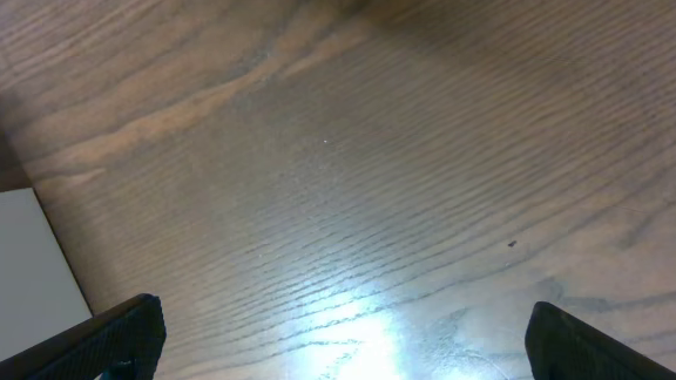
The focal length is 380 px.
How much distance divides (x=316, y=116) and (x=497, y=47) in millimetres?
113

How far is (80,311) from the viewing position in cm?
26.0

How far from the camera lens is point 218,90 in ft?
0.80

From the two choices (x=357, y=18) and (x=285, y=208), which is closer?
(x=357, y=18)

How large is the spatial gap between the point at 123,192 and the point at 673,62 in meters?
0.34

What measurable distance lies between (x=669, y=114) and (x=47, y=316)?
1.277 feet

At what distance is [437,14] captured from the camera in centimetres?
22.0

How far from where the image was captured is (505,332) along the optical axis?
24.3 cm

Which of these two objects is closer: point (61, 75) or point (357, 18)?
point (357, 18)

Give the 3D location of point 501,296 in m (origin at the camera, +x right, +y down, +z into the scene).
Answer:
(0.104, 0.067, 0.240)

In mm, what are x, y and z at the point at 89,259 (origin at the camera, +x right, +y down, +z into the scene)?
(-179, 50, 273)

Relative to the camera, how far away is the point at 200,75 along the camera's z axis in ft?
0.80

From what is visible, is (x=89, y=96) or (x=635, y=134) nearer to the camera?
(x=635, y=134)

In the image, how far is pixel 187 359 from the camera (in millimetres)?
275

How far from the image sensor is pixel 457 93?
0.23 metres

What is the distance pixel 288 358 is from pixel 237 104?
176mm

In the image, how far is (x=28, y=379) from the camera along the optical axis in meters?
0.06

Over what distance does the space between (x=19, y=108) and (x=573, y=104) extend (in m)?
0.36

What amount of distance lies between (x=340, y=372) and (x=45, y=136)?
0.861 ft

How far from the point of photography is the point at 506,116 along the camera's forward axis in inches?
8.80

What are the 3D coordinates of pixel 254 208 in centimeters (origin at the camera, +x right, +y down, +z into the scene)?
(-5.5, 1.2, 25.2)
